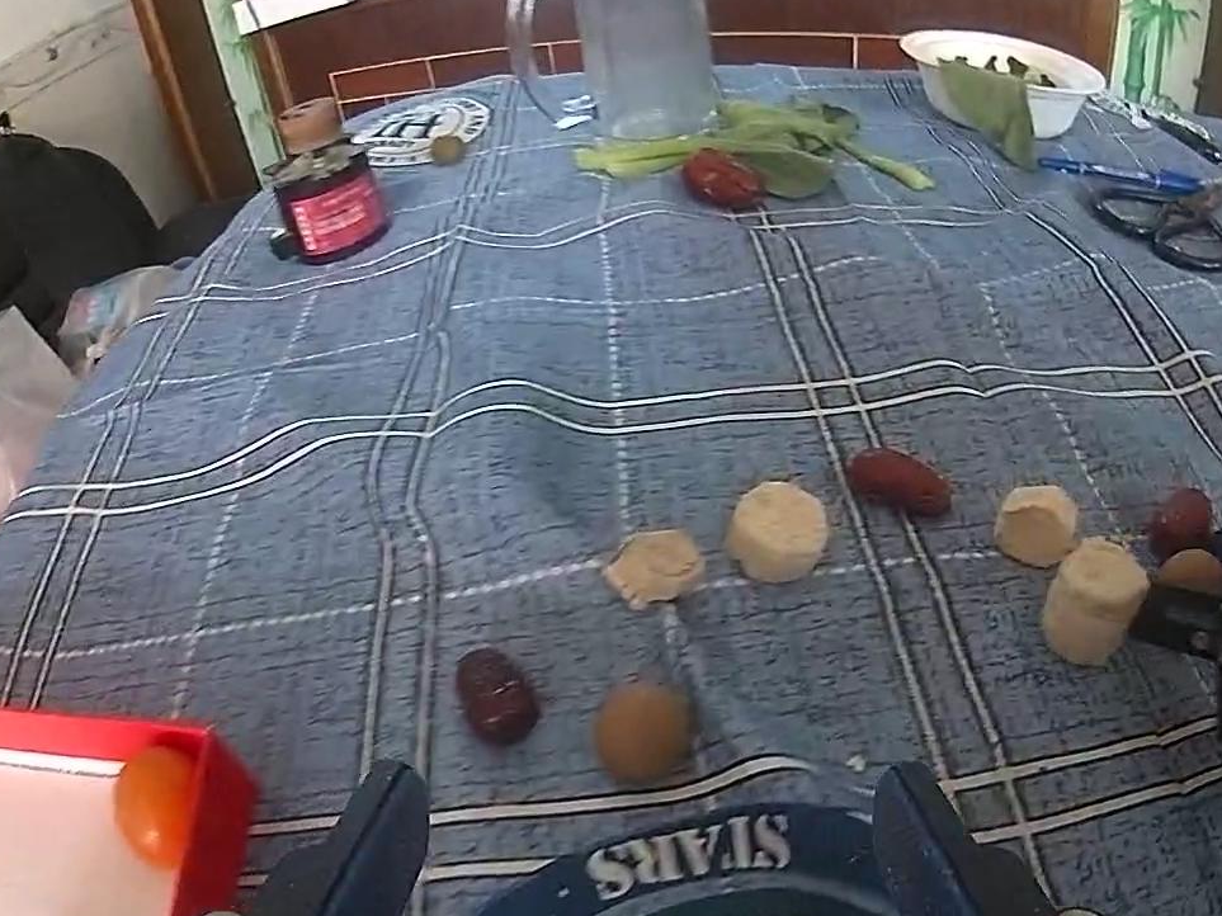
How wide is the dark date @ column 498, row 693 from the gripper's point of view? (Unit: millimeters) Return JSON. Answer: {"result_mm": 20}
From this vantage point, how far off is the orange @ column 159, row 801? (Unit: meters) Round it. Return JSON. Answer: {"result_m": 0.16}
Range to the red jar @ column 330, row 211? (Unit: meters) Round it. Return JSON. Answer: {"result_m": 0.37}
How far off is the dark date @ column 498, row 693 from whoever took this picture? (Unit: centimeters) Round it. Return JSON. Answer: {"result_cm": 19}
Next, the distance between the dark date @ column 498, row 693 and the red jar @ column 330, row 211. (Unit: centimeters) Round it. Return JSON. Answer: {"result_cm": 32}
